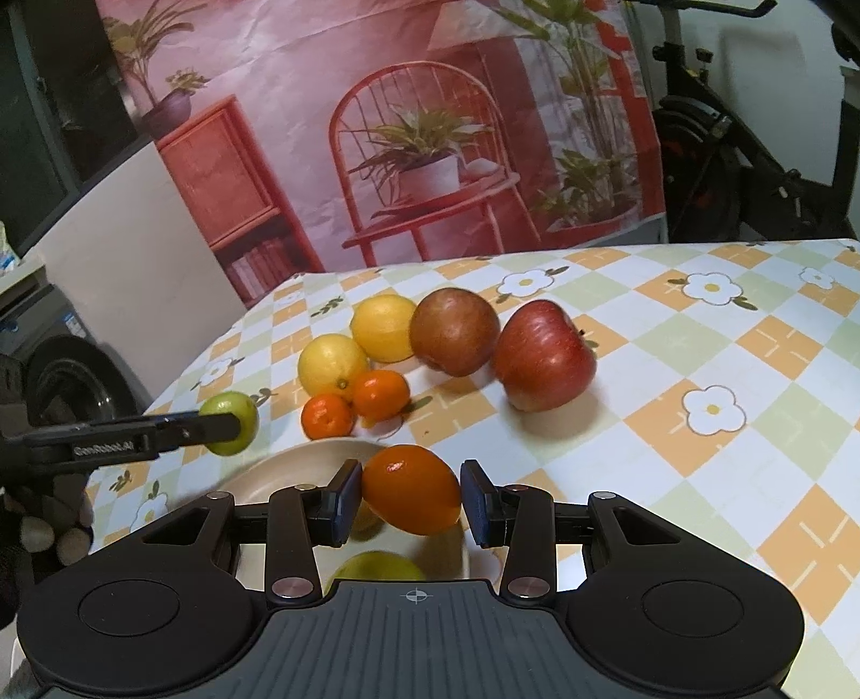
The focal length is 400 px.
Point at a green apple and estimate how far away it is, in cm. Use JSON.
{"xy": [238, 414], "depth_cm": 25.4}
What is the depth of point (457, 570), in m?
0.160
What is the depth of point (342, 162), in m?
0.783
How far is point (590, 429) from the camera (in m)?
0.215
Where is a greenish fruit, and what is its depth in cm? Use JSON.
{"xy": [375, 568], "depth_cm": 14.5}
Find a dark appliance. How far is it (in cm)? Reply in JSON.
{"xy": [69, 377], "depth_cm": 93.3}
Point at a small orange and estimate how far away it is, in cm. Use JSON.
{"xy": [410, 490], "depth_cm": 13.3}
